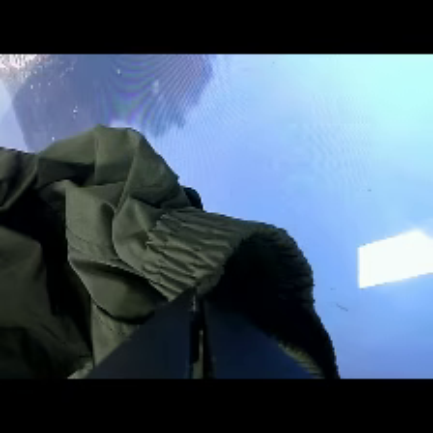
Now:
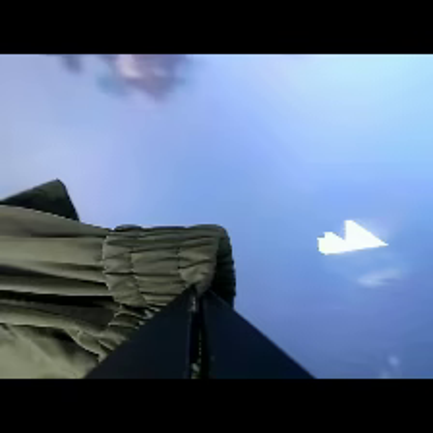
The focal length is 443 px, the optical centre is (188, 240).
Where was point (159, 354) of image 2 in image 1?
on the gripper
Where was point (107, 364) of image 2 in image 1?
on the gripper
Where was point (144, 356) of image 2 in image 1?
on the gripper
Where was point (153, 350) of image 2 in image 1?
on the gripper
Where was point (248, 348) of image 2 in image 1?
on the gripper
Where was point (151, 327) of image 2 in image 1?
on the gripper
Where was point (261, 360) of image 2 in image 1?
on the gripper
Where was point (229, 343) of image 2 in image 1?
on the gripper
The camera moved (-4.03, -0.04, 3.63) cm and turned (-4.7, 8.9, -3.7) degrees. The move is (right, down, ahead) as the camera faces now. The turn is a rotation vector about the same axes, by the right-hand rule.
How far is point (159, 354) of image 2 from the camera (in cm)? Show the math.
Same point in image 1: it moves with the camera, so can't triangulate
Estimated depth ≈ 10.8 cm
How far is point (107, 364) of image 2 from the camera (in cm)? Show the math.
Same point in image 1: it moves with the camera, so can't triangulate
Estimated depth ≈ 10.3 cm
